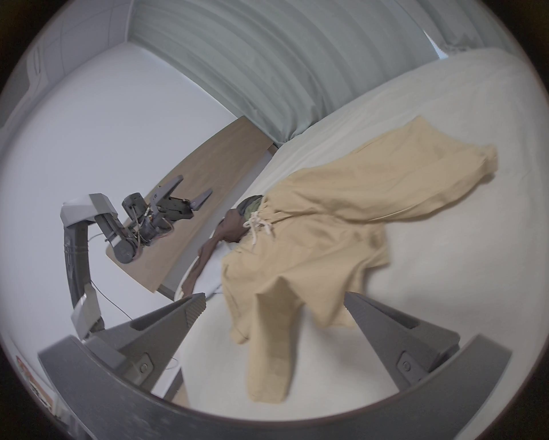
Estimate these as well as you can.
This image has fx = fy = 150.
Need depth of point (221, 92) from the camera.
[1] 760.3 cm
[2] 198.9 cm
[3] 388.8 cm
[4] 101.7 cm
4
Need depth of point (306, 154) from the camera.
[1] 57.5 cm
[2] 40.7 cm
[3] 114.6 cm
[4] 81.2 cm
1
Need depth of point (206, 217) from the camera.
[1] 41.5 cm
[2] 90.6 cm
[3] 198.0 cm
2
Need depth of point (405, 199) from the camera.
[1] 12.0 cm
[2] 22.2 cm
1
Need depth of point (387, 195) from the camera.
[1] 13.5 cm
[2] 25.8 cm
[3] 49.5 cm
1
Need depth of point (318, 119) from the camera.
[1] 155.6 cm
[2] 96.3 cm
2
